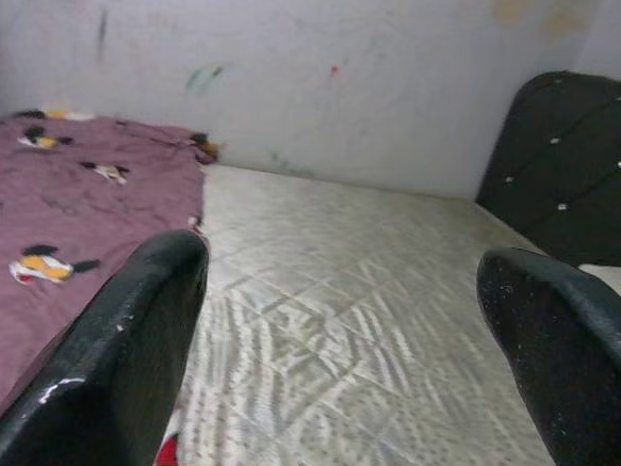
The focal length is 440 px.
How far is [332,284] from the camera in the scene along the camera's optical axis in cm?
92.9

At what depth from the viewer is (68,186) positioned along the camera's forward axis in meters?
1.017

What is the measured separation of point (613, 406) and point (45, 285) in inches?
31.36

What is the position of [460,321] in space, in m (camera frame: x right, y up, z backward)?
(0.316, -0.186, -0.902)

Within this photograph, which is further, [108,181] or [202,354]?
[108,181]

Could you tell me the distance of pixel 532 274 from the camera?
3.20 inches

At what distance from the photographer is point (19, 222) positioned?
85.0 centimetres

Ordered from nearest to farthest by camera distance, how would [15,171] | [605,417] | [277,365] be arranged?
[605,417], [277,365], [15,171]

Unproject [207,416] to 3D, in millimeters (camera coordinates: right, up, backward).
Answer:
(-134, -238, -561)

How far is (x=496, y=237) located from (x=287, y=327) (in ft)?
3.177

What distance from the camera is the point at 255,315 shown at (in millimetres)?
772

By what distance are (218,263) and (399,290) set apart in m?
0.402

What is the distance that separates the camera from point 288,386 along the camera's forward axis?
0.636 metres

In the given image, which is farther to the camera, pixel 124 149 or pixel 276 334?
pixel 124 149

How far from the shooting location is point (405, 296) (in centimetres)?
94.3

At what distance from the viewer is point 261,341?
2.341 feet

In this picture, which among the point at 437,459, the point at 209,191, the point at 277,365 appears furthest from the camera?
the point at 209,191

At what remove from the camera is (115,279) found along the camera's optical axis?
0.245 feet

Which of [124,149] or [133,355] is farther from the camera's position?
[124,149]

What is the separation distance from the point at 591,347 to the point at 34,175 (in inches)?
47.14

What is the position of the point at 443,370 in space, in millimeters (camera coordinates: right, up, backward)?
(231, -238, -742)

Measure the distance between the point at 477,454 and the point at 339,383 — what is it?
214 millimetres
